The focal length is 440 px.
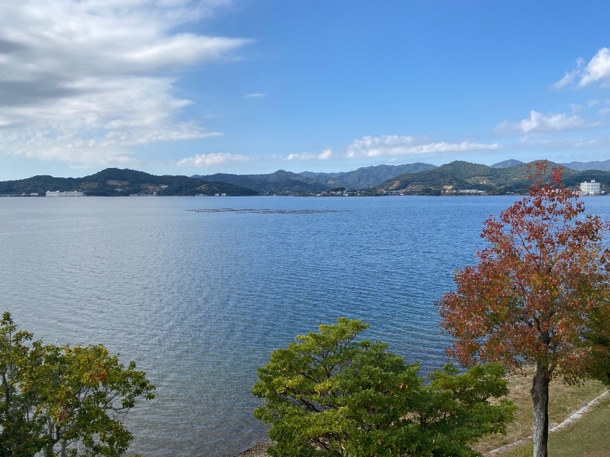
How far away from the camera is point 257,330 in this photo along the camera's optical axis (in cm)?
4669

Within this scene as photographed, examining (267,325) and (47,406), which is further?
(267,325)

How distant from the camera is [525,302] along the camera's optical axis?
18141 millimetres

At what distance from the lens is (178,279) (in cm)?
7219

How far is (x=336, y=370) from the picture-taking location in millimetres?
26203

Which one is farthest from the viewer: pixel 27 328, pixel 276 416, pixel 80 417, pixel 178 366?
pixel 27 328

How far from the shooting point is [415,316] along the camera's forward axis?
163 ft

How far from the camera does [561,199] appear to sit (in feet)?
57.0

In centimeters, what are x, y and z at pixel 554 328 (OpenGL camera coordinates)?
(978, -393, -1734)

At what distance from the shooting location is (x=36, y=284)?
224 feet

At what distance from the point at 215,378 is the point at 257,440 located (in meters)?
9.08

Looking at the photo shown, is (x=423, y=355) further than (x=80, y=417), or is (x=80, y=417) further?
(x=423, y=355)

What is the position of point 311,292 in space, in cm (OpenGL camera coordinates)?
(89, -884, -6147)

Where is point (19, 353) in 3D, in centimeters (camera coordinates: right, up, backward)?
(-1161, -511, -1805)

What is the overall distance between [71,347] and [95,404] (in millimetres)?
29544

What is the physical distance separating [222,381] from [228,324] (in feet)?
44.3

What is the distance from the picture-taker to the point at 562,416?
90.5 ft

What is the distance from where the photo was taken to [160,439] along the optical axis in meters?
28.4

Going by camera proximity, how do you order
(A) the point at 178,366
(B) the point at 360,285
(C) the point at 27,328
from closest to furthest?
(A) the point at 178,366, (C) the point at 27,328, (B) the point at 360,285

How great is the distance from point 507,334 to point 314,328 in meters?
30.5

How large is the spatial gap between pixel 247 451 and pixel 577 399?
72.9 ft

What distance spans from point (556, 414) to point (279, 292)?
39069 mm

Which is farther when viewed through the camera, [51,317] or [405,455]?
[51,317]
